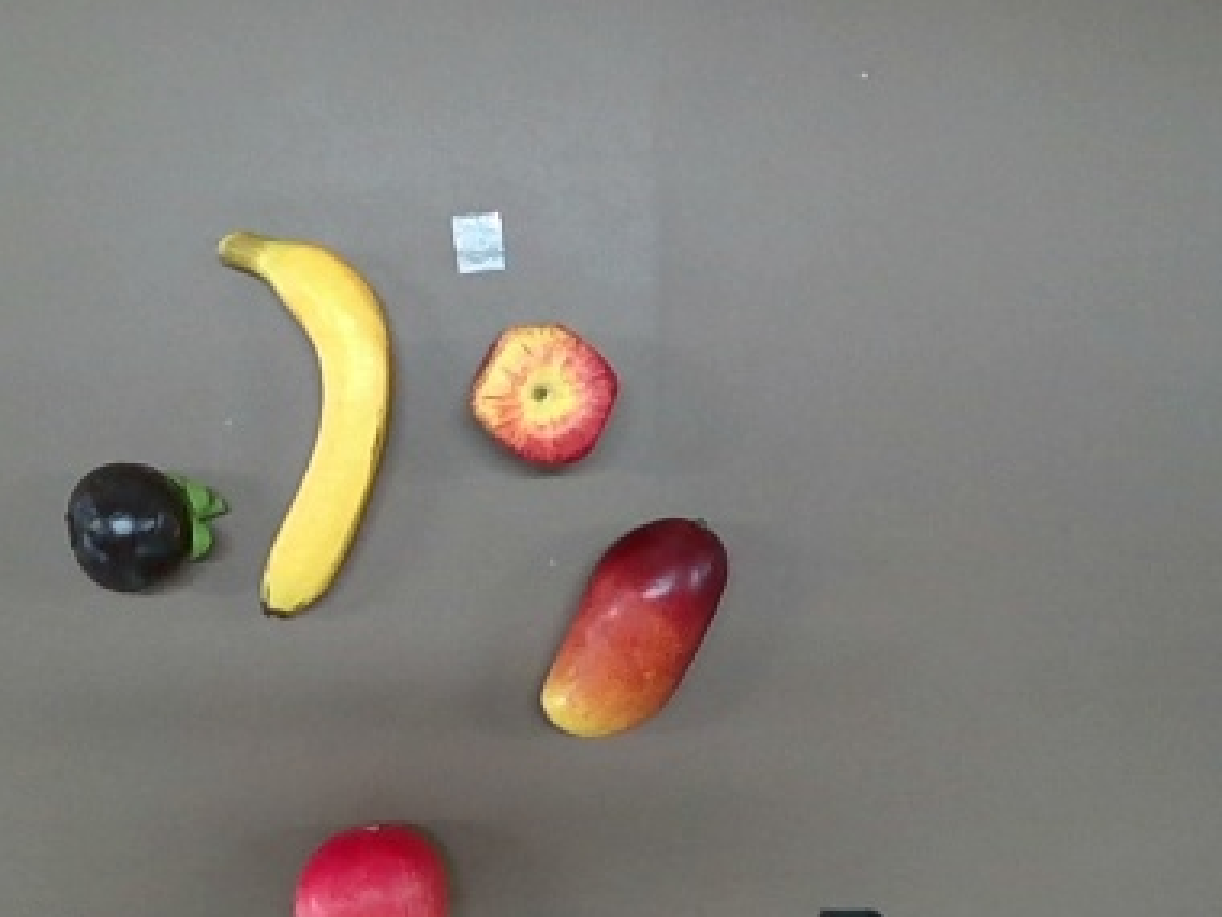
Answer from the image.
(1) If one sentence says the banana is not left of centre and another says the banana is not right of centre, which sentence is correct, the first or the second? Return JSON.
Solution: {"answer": "the second"}
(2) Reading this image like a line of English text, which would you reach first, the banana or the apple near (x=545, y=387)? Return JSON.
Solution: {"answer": "the banana"}
